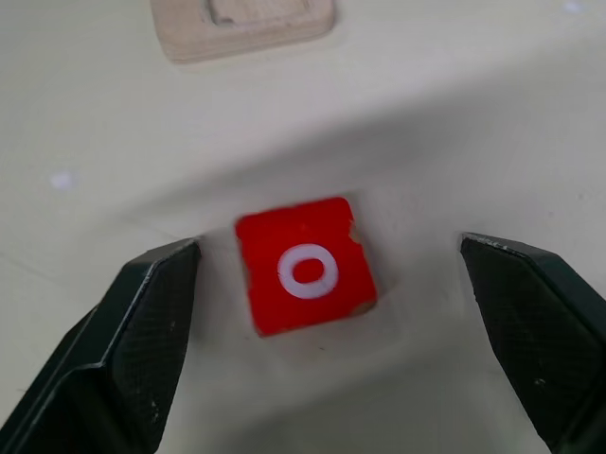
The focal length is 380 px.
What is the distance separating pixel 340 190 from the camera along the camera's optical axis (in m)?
0.109

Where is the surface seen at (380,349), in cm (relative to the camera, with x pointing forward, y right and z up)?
(9.6, 2.1, -3.2)

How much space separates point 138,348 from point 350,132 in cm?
8.4

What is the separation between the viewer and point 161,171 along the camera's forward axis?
4.28 inches

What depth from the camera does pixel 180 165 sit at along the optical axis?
0.359ft

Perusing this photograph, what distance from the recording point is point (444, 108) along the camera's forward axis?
12.1 cm

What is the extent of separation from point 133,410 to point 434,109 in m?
0.115

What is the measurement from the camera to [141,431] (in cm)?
6.4

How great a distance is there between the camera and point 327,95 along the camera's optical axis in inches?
4.72

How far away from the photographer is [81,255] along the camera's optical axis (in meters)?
0.100

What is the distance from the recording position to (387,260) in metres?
0.103

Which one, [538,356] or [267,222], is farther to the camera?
[267,222]

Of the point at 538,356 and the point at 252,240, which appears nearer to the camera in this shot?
the point at 538,356

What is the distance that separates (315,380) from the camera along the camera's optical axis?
0.306 ft

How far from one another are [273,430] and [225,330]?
2.7 cm

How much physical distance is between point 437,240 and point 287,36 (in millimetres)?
82

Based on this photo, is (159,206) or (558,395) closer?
(558,395)

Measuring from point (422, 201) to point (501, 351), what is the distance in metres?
0.045

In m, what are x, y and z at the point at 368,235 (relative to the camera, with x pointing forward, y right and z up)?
(0.105, 0.020, -0.002)

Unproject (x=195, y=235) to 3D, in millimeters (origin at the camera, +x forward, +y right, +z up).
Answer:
(103, -28, -3)

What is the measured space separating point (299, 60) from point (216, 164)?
0.046m
